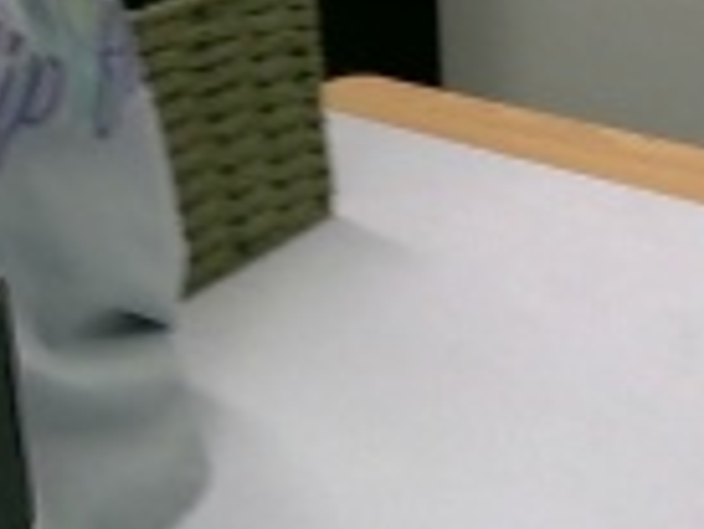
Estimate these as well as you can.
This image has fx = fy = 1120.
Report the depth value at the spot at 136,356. 34.5 centimetres.
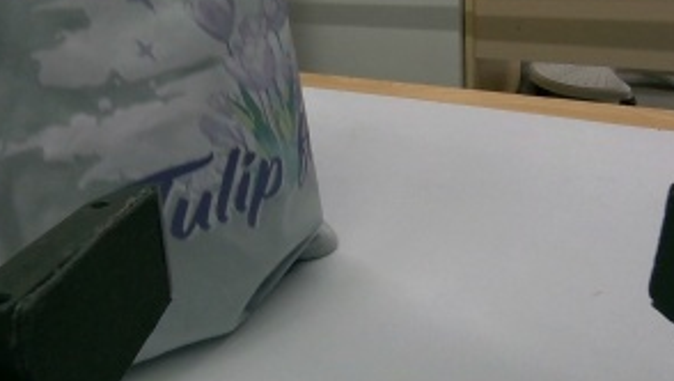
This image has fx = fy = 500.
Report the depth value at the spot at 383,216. 34.7 centimetres.
